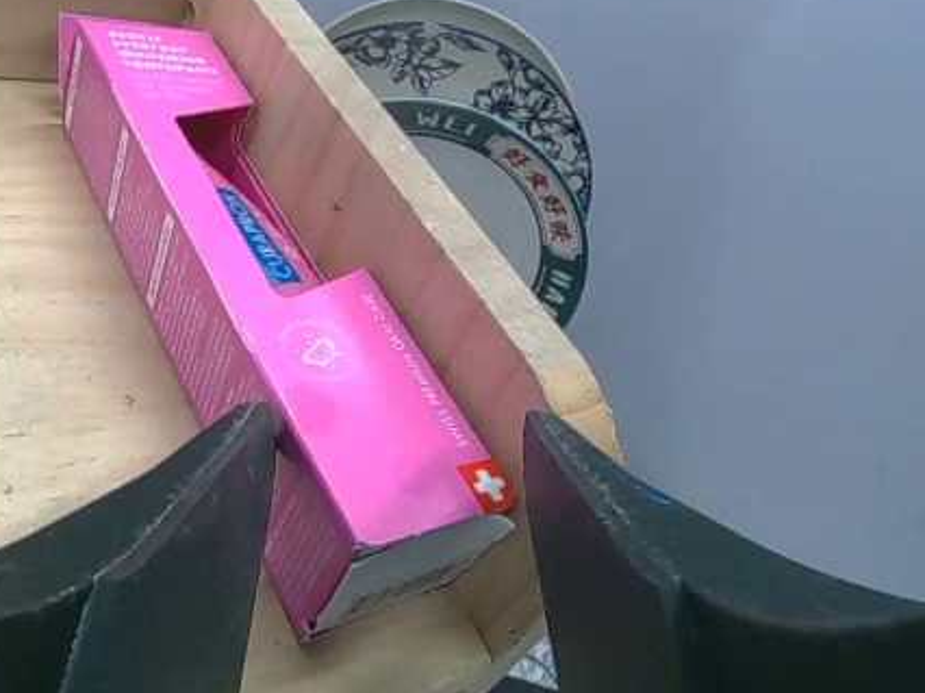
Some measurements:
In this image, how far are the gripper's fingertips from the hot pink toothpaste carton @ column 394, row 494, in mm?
About 12 mm

